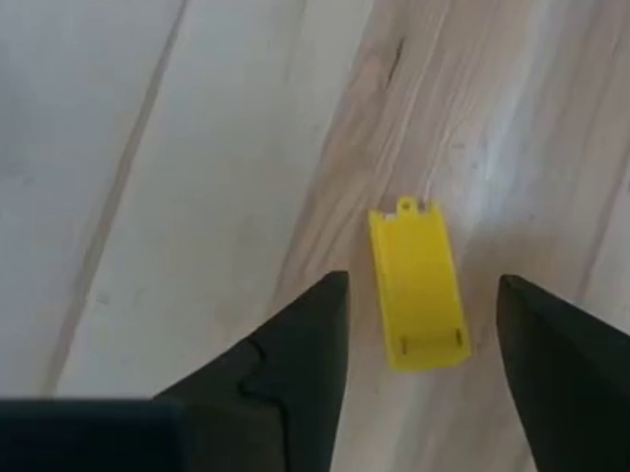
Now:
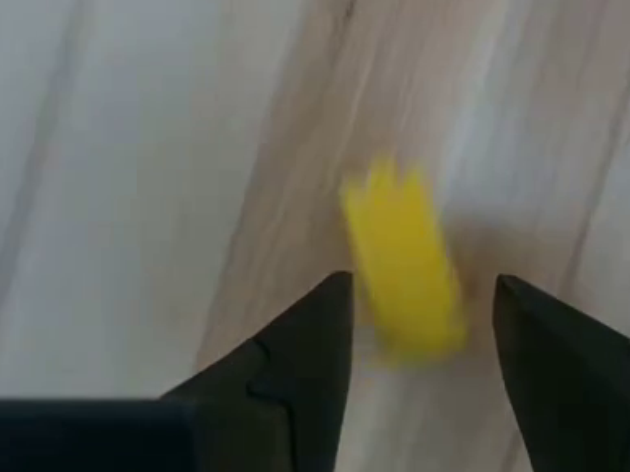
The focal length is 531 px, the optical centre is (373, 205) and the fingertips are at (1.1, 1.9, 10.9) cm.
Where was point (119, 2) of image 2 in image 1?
[199, 47]
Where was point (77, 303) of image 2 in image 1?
[147, 307]
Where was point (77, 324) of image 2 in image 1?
[146, 326]
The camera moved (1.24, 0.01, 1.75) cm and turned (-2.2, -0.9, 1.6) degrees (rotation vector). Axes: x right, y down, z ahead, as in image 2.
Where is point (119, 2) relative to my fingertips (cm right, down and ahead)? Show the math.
Match in image 1: (199, 47)
Lens distortion: small
With the camera's turn undone = (199, 47) rotated by (2.2, 0.9, -1.6) degrees = (202, 30)
Parallax in x = 202 - 119 = 83 px
Pixels from centre = 202 - 373 = -171 px
Depth = (focal length * move right - pixels from centre * move ahead) / parallax = (531 * 1.24 - (-171) * 1.75) / 83 = (658.44 - (-299.25)) / 83 = 957.69 / 83 = 11.5 cm
Right of the camera = (x - centre x) * depth / focal length = (119 - 373) * 11.5 / 531 = -5.5 cm
Down from the camera = (y - centre y) * depth / focal length = (2 - 205) * 11.5 / 531 = -4.4 cm
From the fingertips = (right, down, depth) - fingertips = (-5.5, -4.4, 11.5) - (1.1, 1.9, 10.9) = (-6.6, -6.3, 0.6) cm
If I closed now, would that point be between the fingertips? no
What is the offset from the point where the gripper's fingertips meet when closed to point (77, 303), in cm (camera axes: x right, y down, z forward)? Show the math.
Match in image 1: (147, 307)
Lens distortion: small
With the camera's turn undone = (147, 307) rotated by (2.2, 0.9, -1.6) degrees = (161, 291)
Parallax in x = 161 - 77 = 84 px
Pixels from centre = 161 - 373 = -212 px
Depth = (focal length * move right - pixels from centre * move ahead) / parallax = (531 * 1.24 - (-212) * 1.75) / 84 = (658.44 - (-371)) / 84 = 1029.44 / 84 = 12.3 cm
Right of the camera = (x - centre x) * depth / focal length = (77 - 373) * 12.3 / 531 = -6.9 cm
Down from the camera = (y - centre y) * depth / focal length = (303 - 205) * 12.3 / 531 = 2.3 cm
From the fingertips = (right, down, depth) - fingertips = (-6.9, 2.3, 12.3) - (1.1, 1.9, 10.9) = (-8.0, 0.4, 1.4) cm
If I closed now, would that point be between the fingertips? no
